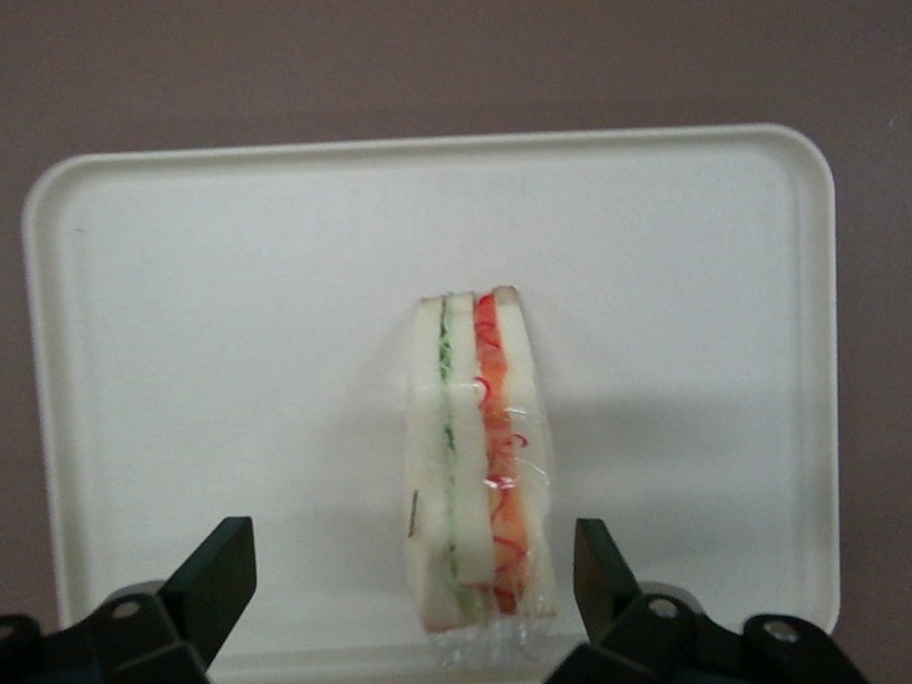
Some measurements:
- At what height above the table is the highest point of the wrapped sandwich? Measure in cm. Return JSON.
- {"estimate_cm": 10.0}
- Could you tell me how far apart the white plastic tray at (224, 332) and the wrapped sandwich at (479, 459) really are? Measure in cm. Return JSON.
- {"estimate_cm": 14.7}
